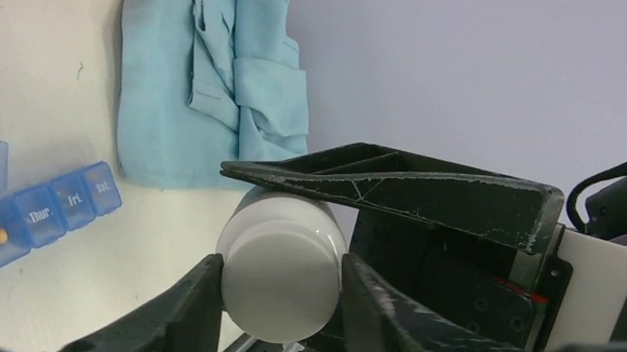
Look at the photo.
Question: Does the teal cloth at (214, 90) appear on the right-hand side relative to the gripper? Yes or no?
Answer: no

Question: Depth of the teal cloth from the viewer? I need it in cm.
Answer: 48.9 centimetres

Question: Looking at the gripper, is the translucent blue pill organiser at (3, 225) off to its left or its right?
Answer: left

Question: What forward distance along the gripper's pointing direction separates the fingertips from the translucent blue pill organiser? I need it in cm.
Answer: 7.8 centimetres

